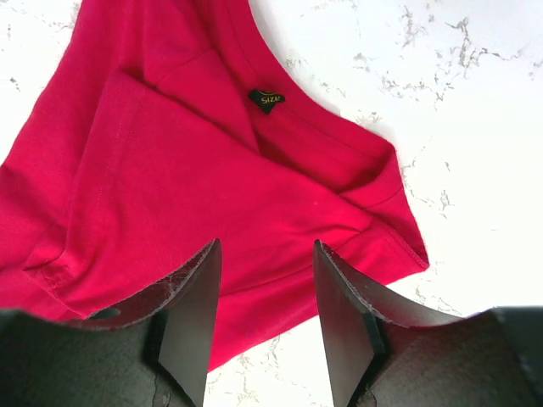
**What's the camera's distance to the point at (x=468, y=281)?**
22.6 cm.

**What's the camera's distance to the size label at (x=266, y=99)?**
19.6 cm.

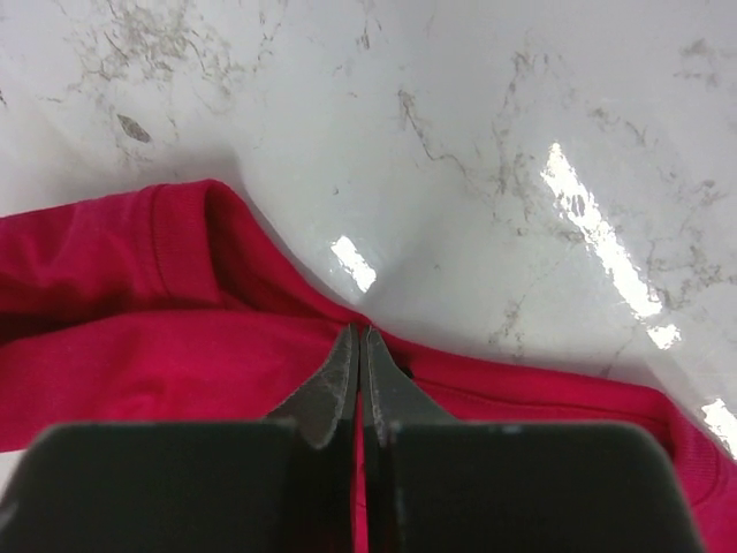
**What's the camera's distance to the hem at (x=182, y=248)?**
14.4 cm.

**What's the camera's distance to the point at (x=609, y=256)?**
12.6 cm.

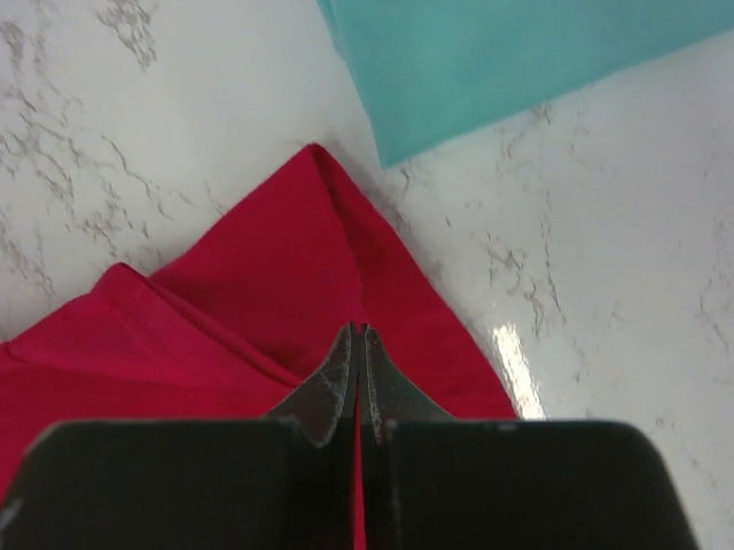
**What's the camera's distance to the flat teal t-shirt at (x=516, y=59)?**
20.1 cm.

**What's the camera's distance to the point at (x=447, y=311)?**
22.0 cm.

